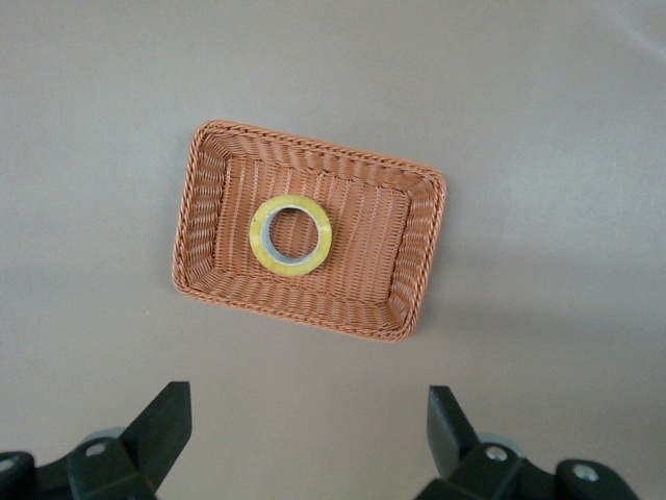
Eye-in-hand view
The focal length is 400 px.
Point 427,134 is zero centimetres above the work surface.
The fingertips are forty-five centimetres off the work surface.
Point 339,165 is three centimetres above the work surface.
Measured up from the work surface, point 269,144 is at four centimetres.
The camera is sixty centimetres above the work surface.
